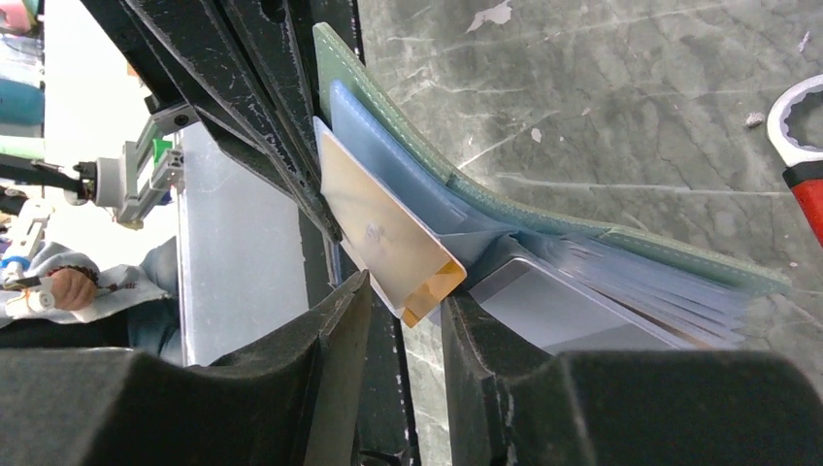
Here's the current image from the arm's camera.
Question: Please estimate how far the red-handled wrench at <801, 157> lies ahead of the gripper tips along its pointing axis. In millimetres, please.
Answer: approx. 30 mm

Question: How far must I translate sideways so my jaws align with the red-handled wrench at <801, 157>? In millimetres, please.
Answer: right by 137 mm

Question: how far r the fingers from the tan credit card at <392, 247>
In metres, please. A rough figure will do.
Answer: approx. 0.02 m

